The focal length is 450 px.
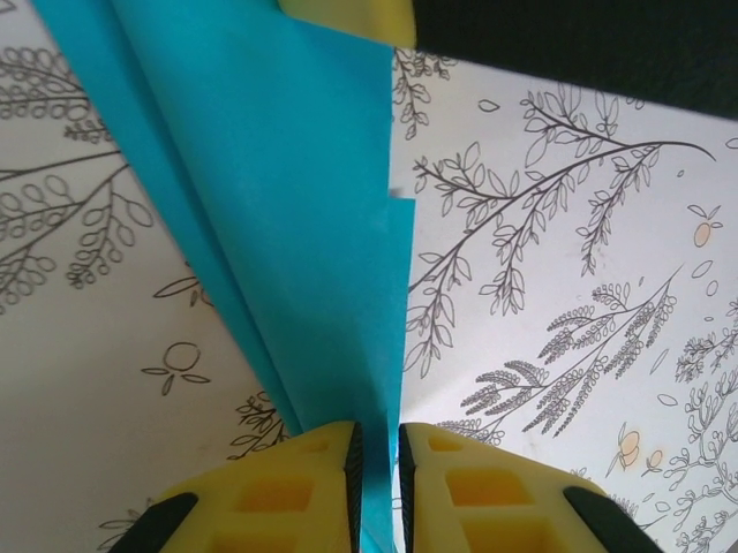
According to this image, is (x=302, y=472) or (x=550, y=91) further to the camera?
(x=550, y=91)

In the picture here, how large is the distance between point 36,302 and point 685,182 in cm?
16.6

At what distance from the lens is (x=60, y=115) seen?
0.065m

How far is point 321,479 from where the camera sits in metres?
0.067

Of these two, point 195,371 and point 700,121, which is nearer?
point 195,371

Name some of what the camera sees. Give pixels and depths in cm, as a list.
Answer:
- paper [290, 183]: 8.0 cm

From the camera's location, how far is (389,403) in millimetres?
101

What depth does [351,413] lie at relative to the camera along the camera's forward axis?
0.096 metres

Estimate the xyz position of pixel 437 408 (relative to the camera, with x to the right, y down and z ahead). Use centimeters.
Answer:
(1.6, 3.2, 10.9)

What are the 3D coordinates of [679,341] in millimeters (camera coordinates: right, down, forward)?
(105, 22, 153)

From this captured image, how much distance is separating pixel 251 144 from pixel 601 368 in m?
0.119

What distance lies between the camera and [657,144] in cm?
12.7

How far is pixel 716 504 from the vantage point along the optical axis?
19.1cm

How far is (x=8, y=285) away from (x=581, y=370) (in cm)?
13.6

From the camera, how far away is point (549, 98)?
10.6 centimetres

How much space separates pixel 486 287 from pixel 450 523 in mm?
62

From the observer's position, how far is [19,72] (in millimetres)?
62

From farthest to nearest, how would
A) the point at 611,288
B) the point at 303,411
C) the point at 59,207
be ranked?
the point at 611,288 → the point at 303,411 → the point at 59,207
